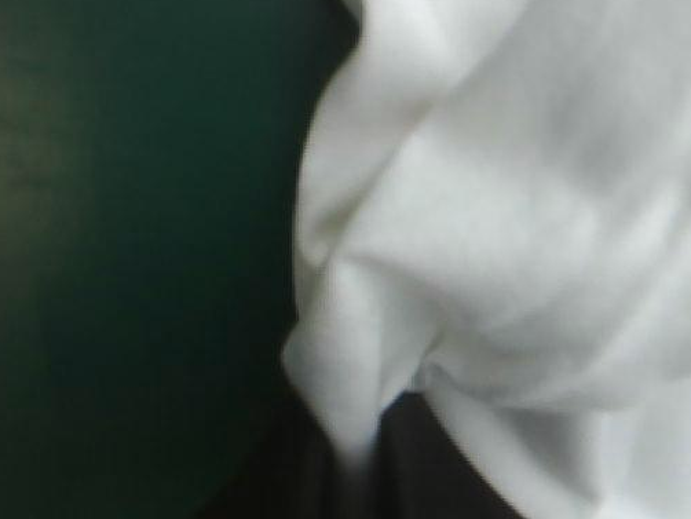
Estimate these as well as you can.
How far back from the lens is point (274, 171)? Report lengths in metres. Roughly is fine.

Roughly 0.11 metres from the viewpoint.

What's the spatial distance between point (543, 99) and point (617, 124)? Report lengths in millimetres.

approx 13 millimetres

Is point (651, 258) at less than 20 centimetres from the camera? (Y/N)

Y

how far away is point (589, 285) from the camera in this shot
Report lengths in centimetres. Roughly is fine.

I'd say 11 centimetres.

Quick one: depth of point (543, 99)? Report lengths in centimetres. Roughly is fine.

10 centimetres from the camera.

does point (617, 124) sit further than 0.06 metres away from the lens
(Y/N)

Y

